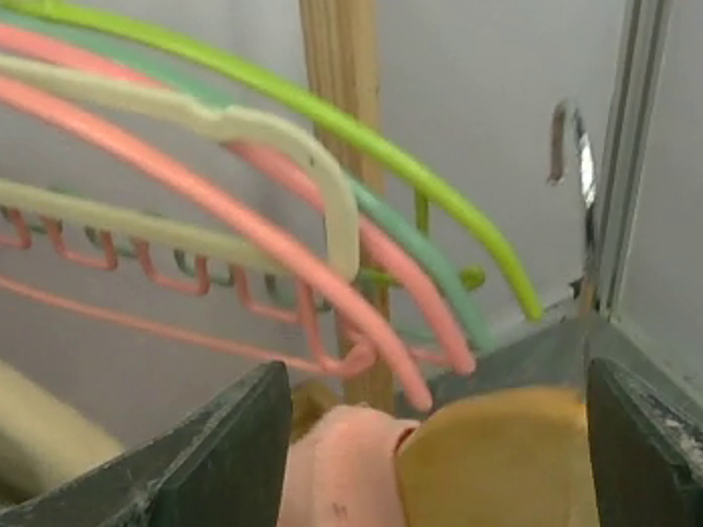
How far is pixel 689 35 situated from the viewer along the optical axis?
679mm

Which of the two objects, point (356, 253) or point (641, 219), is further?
point (641, 219)

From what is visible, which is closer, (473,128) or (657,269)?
(473,128)

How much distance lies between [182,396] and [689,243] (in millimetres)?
508

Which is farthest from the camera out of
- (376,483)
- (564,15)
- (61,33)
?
(564,15)

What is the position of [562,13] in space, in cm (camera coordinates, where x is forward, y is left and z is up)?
(67.9, -18.6, 22.1)

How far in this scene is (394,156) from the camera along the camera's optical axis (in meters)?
0.314

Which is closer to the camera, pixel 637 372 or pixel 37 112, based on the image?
pixel 37 112

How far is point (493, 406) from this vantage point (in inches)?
7.10

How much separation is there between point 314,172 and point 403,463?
10.9 cm

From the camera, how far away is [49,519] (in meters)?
0.082

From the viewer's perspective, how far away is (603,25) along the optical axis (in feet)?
2.330

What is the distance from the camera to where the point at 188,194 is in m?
0.284

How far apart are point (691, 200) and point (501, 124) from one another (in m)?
0.208

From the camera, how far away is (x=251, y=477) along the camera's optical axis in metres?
0.117

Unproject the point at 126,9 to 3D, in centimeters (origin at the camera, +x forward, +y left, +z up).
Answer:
(50.6, 13.7, 15.7)

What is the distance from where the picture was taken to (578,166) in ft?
2.586

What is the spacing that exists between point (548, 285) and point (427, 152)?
279 mm

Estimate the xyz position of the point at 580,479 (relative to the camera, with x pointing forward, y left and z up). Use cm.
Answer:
(16.8, -5.0, -4.7)

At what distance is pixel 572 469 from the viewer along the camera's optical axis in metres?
0.168

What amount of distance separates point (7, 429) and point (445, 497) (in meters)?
0.116

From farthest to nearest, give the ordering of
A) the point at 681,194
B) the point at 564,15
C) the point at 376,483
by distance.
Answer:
the point at 681,194 > the point at 564,15 > the point at 376,483

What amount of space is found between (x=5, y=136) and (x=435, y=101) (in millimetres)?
328
